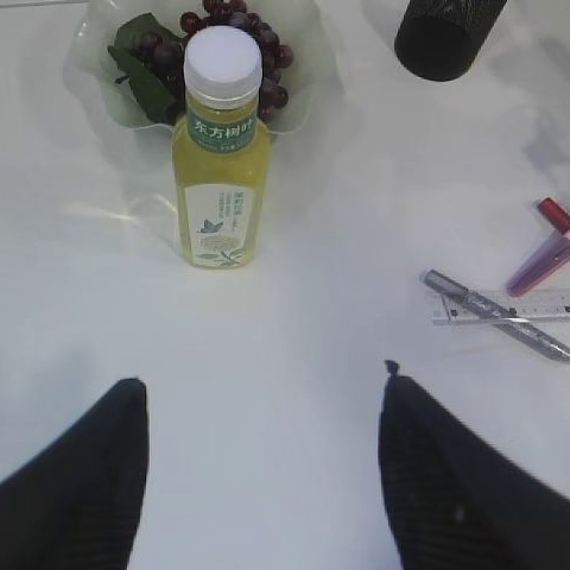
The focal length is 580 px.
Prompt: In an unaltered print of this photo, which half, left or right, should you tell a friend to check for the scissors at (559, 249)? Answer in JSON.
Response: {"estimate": "right"}

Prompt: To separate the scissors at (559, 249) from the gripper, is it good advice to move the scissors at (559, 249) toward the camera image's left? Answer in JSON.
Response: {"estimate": "no"}

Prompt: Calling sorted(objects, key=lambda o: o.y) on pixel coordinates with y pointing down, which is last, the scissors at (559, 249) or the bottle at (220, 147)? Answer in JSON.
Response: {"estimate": "the scissors"}

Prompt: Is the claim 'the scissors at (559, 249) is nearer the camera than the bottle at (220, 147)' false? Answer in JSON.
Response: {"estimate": "yes"}

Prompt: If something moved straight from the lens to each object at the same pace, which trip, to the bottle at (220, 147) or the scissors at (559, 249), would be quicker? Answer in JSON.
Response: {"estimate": "the bottle"}

